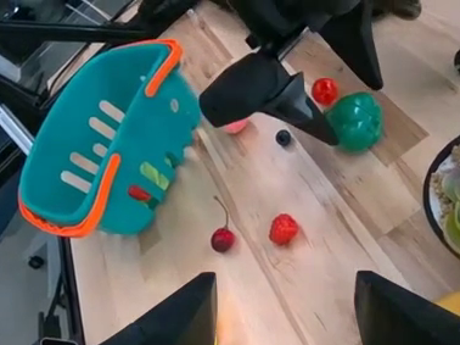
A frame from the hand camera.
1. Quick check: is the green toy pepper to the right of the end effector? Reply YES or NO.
YES
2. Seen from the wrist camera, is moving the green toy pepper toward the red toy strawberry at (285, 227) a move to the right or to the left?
left
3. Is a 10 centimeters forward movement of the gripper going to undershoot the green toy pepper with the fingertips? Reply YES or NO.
YES
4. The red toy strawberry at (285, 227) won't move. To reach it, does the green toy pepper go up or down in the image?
down
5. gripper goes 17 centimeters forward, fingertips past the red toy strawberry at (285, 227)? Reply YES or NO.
NO
